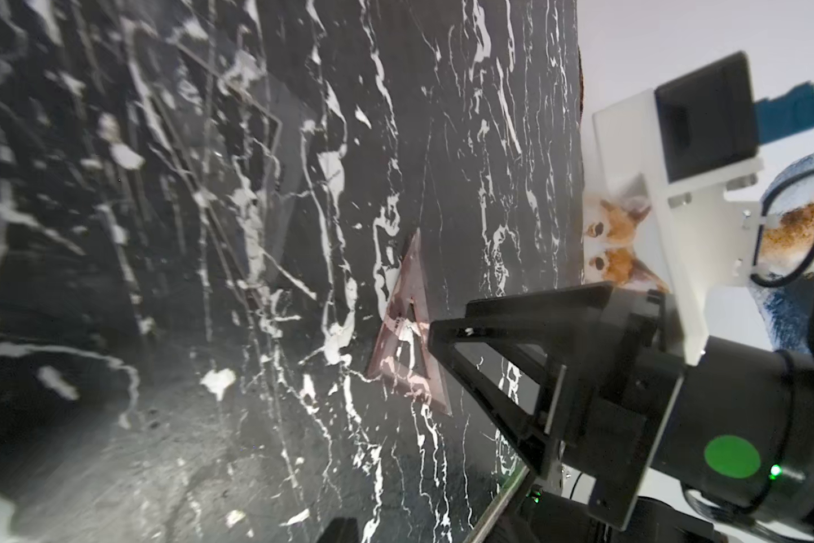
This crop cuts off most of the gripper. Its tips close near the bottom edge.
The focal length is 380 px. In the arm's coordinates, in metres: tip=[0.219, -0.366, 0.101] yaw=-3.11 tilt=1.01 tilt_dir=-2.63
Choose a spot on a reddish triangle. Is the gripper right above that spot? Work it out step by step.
Reddish triangle: at (403, 335)
Spot straight below the gripper: (241, 453)
Gap right in the image ≈ 0.096 m
Gap up in the image ≈ 0.036 m
Image right, in the arm's axes = (cos(yaw), sin(yaw)) = (cos(-3.11), sin(-3.11)) = (-1.000, -0.032)
Image up, in the arm's axes = (-sin(yaw), cos(yaw)) = (0.032, -1.000)
Move = gap right × image right + gap up × image up = 0.096 × (-1.000, -0.032) + 0.036 × (0.032, -1.000) = (-0.095, -0.039) m
New position = tip + move = (0.219, -0.366) + (-0.095, -0.039) = (0.124, -0.405) m
Distance to move = √((-0.095)² + (-0.039)²) = 0.103 m
Lined up (within 0.02 m)? 0.103 ≥ 0.02, so no
